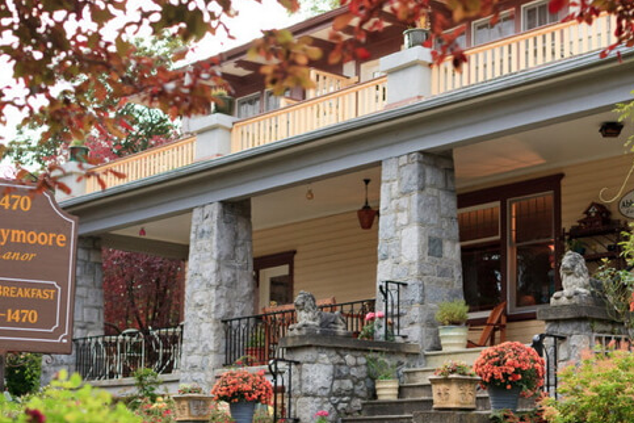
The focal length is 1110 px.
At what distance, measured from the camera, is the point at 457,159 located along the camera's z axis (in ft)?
51.0

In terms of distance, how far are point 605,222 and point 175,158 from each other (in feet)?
22.7

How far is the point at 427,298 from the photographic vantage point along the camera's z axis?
1347 cm

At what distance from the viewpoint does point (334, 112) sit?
15369 millimetres

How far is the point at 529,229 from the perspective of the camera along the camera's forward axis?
16175 mm

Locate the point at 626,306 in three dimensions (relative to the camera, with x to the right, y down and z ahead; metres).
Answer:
(3.02, 0.93, 10.78)

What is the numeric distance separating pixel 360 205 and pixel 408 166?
5.05 metres

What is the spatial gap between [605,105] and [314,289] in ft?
29.3

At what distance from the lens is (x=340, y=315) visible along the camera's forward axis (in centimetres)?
1323

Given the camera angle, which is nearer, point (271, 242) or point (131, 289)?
point (271, 242)

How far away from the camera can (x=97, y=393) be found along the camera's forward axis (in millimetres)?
4480

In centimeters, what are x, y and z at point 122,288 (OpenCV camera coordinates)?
(-478, 189, 2719)

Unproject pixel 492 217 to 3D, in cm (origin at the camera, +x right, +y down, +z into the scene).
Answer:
(268, 9, 1688)

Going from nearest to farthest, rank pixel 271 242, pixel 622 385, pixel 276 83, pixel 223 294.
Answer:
pixel 276 83 < pixel 622 385 < pixel 223 294 < pixel 271 242

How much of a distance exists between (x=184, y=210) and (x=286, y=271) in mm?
3626

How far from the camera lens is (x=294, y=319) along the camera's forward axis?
16.6 meters

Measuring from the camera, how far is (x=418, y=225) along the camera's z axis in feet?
44.7

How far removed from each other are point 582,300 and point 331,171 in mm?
5758

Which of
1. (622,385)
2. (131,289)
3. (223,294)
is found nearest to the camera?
(622,385)

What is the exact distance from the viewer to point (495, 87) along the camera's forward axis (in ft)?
42.2

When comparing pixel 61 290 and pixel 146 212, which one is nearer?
pixel 61 290

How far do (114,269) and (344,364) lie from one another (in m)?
15.7

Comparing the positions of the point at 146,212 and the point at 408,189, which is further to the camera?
the point at 146,212
